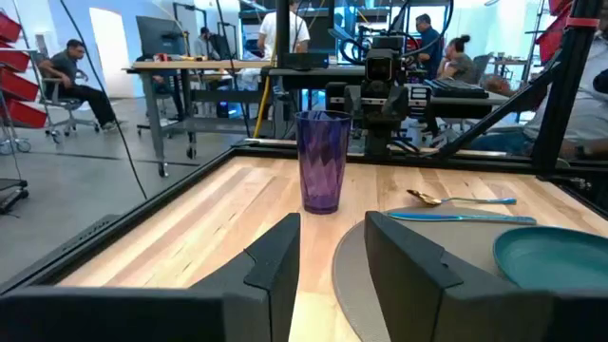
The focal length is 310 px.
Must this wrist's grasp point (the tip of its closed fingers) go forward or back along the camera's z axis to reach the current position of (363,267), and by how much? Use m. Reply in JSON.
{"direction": "forward", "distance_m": 0.269}

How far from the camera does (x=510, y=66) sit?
4.431 meters

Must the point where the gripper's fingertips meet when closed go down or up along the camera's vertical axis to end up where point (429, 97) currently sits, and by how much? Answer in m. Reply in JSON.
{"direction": "up", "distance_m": 0.156}

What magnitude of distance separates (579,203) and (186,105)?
341.6 cm

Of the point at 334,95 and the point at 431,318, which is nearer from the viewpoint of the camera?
the point at 431,318

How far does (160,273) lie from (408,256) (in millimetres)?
376

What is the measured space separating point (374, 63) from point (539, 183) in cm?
44.0

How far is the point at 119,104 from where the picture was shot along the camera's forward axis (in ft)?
16.527

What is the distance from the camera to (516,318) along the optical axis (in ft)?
0.134

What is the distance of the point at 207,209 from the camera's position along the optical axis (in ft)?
1.735

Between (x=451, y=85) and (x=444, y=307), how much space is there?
1020 millimetres

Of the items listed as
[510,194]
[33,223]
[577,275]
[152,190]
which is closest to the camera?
[577,275]

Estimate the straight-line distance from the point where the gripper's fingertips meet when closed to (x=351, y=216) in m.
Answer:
0.403

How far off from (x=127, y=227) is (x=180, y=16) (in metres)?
5.217

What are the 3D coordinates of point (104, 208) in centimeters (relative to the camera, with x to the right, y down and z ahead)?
(-157.3, 26.6, 238.0)

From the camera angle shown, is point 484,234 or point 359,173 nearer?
point 484,234

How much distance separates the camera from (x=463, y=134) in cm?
75.9

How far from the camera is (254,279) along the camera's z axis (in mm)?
60

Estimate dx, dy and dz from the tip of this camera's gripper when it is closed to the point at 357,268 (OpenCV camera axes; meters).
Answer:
(0.053, 0.096, 0.267)

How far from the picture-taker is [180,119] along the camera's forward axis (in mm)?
3645

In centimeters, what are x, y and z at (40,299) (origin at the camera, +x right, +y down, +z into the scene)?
(-2.9, 1.4, 3.4)

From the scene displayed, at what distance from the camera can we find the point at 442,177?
2.225 ft

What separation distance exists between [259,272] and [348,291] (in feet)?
0.999

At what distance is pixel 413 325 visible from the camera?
71 millimetres

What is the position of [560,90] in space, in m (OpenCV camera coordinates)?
(0.538, -0.178, 0.645)

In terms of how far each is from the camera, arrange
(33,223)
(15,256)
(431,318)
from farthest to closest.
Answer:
(33,223) → (15,256) → (431,318)

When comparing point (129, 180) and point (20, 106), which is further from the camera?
point (20, 106)
